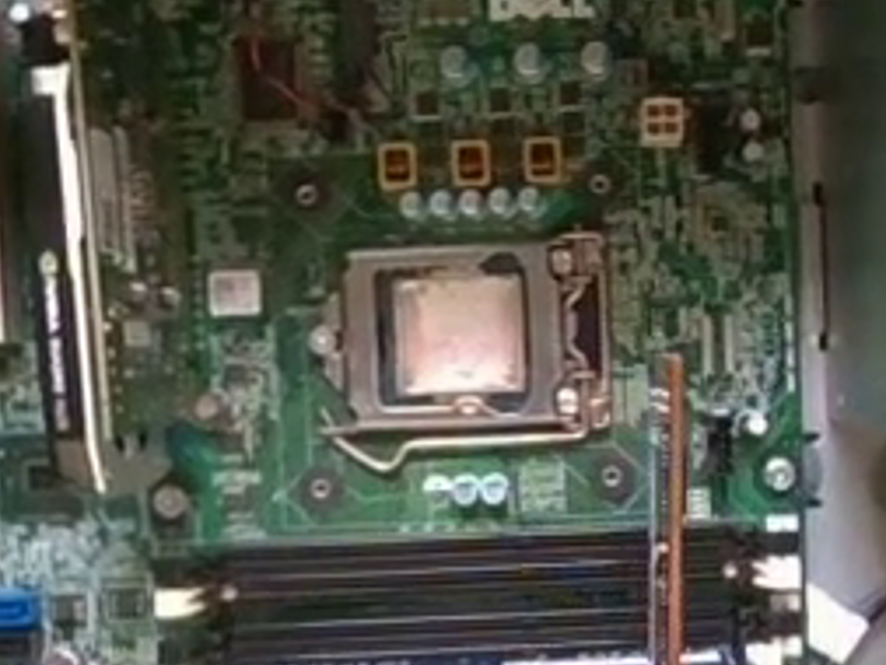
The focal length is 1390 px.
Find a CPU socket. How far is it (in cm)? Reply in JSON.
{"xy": [460, 341], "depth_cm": 35.2}
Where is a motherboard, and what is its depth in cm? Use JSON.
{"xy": [281, 243], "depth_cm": 35.6}
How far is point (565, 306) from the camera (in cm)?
35.4
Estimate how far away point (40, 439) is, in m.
0.355
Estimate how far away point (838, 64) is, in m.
0.346
